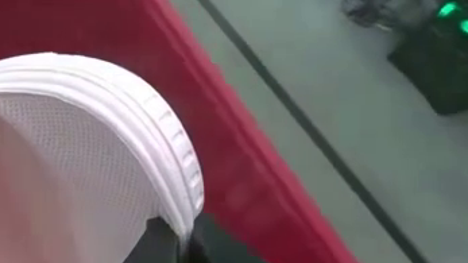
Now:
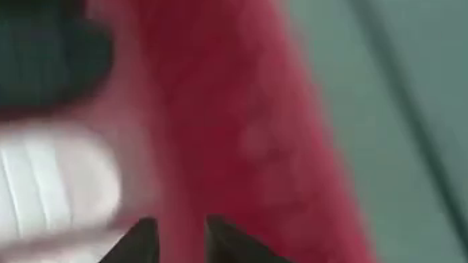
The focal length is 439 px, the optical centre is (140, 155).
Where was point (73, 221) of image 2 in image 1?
out of view
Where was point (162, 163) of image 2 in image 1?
hidden
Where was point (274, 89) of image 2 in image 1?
[246, 155]
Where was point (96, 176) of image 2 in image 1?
hidden
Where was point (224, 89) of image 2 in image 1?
[211, 165]
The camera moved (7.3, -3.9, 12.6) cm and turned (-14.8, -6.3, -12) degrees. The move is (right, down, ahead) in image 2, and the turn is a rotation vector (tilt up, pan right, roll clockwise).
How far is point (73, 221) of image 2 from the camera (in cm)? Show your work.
In image 1: out of view, so can't triangulate
Depth ≈ 38.3 cm
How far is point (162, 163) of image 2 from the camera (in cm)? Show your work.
In image 1: hidden, so can't triangulate
Depth ≈ 43.3 cm
